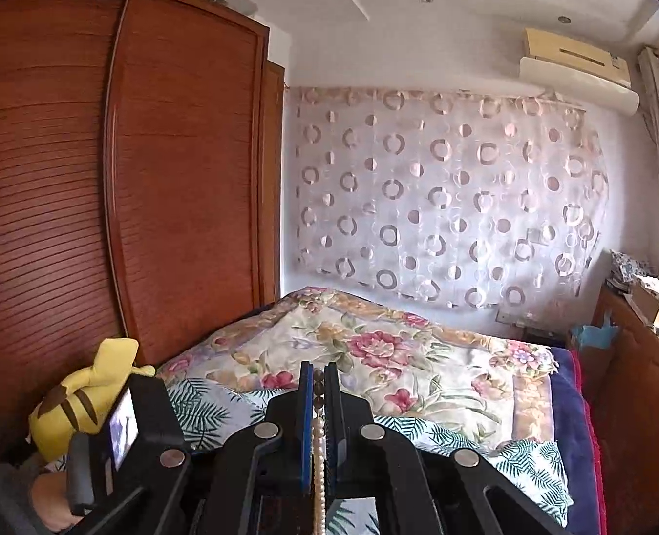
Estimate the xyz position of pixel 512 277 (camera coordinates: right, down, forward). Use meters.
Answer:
(1.219, 0.035, 1.738)

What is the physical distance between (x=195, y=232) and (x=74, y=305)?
539mm

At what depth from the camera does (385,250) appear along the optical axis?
83.55 inches

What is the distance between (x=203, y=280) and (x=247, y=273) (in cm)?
27.7

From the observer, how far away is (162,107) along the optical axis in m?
0.811

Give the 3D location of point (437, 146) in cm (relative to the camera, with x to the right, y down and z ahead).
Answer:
(70.7, -80.9, 178.0)

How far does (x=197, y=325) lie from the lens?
3.757ft

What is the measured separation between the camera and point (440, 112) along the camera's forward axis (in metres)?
1.707

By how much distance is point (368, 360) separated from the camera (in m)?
1.069

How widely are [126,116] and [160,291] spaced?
63.0 cm

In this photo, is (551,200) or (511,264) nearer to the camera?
(551,200)

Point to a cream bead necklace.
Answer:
(318,495)

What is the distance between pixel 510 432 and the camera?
681 mm

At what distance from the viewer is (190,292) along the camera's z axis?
1.096 metres

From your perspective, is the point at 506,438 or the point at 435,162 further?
the point at 435,162

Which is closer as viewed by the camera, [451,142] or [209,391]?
[209,391]

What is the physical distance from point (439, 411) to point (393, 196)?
1518mm

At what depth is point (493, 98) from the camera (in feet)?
4.979

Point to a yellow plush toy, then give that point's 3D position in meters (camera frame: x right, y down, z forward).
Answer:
[75, 402], at (-0.596, 0.298, 0.460)
